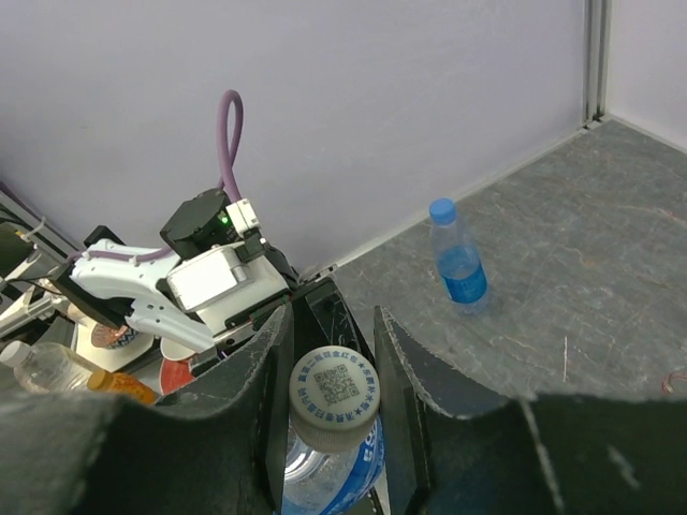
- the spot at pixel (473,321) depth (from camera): 66 cm
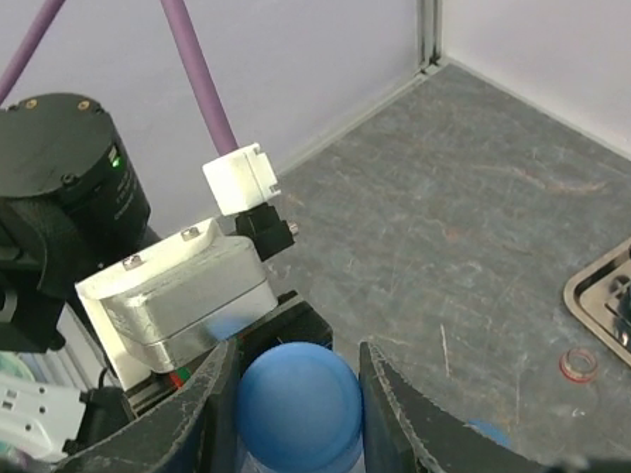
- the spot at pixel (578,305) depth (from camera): 65 cm
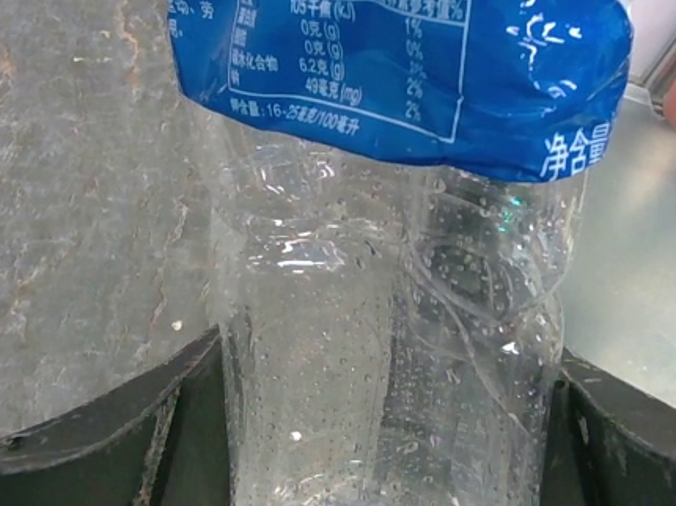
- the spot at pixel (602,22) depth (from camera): 7 cm
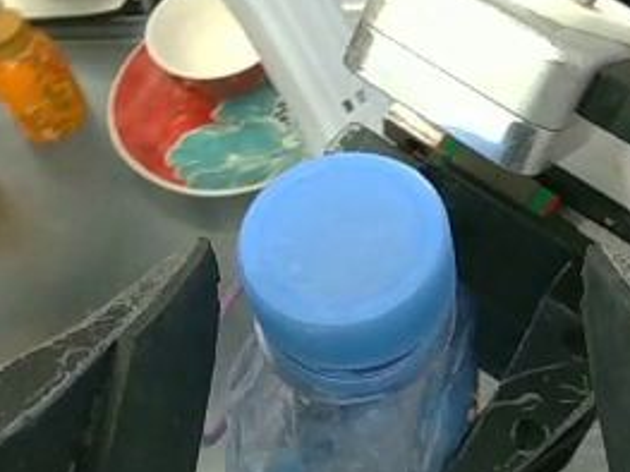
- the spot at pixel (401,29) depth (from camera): 16 cm
